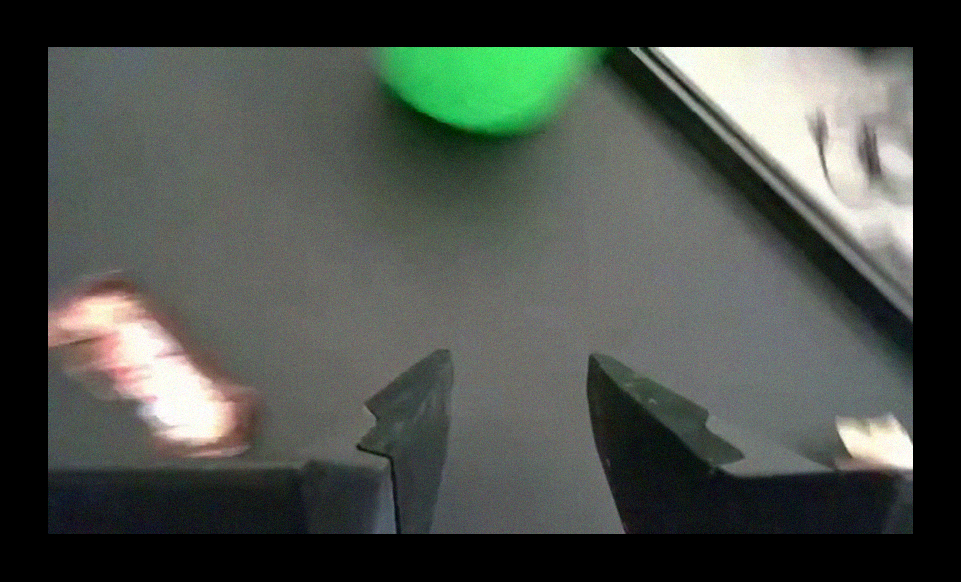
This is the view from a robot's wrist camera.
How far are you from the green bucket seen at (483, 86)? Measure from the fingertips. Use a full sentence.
The Euclidean distance from the gripper fingertips to the green bucket seen at (483, 86) is 16.0 cm.
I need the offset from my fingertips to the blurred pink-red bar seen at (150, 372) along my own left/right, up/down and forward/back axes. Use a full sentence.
In the tool frame, the blurred pink-red bar seen at (150, 372) is offset from the fingertips by 14.6 cm to the left, 3.6 cm down and 5.7 cm forward.
